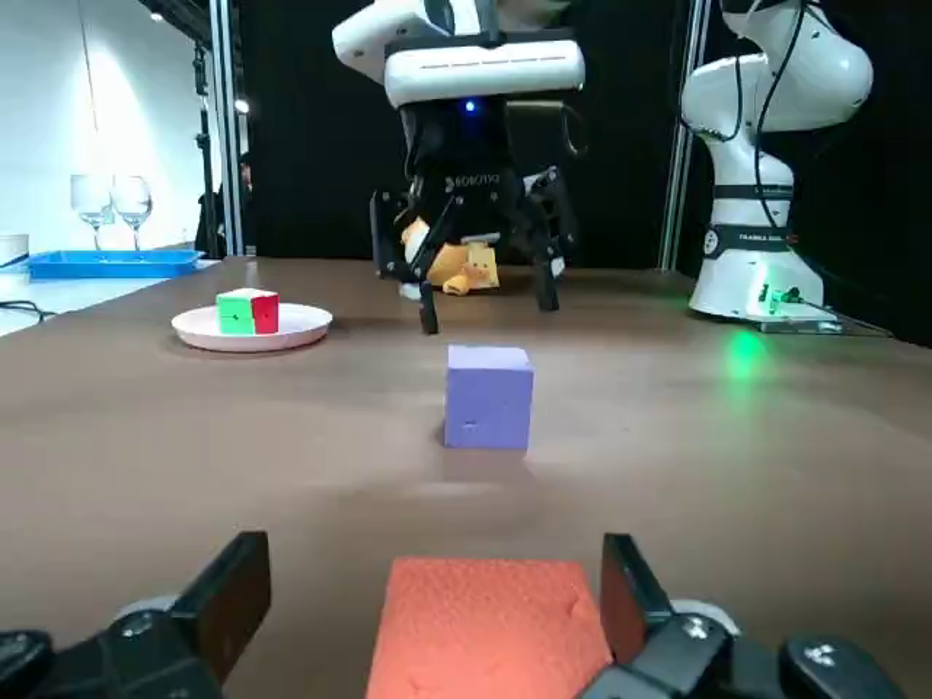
For the TCP to aim directly at the orange foam square block at (488, 631), the required in-plane correction is 0.014 metres to the right and 0.021 metres down.
